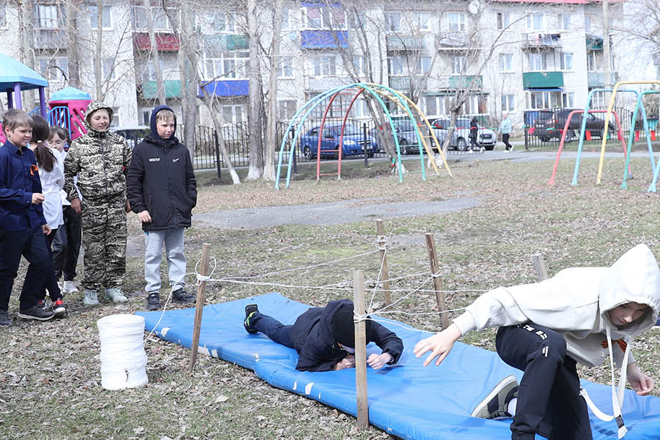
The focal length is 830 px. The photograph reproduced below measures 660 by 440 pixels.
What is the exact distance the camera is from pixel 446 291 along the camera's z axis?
663 cm

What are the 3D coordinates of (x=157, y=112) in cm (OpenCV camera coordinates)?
(-159, -101, 814)

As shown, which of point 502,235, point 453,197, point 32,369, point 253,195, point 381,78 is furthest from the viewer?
point 381,78

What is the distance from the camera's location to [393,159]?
3018cm

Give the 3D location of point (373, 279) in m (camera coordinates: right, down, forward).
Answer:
(0.33, 0.45, 6.16)

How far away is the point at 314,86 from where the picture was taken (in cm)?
5338

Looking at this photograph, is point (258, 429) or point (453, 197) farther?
point (453, 197)

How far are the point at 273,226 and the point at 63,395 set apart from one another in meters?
8.28

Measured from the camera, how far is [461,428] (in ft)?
14.1

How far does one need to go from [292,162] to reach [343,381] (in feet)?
62.4

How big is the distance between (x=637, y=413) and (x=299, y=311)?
3667 mm

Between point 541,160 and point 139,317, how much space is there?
23.8 m

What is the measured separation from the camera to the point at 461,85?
35.9m

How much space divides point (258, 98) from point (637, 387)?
23.3 meters

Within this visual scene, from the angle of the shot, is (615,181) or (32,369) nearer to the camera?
(32,369)

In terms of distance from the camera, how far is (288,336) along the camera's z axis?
6.20m

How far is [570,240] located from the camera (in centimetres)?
1013

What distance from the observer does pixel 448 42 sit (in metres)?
44.4

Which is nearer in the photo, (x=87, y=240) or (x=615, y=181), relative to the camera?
(x=87, y=240)

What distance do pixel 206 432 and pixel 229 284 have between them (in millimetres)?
4749

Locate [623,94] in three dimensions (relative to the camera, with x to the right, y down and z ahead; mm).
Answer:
(19008, -8182, 51586)

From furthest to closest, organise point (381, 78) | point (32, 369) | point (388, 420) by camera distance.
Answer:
1. point (381, 78)
2. point (32, 369)
3. point (388, 420)

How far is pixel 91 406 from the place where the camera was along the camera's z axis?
18.7 feet
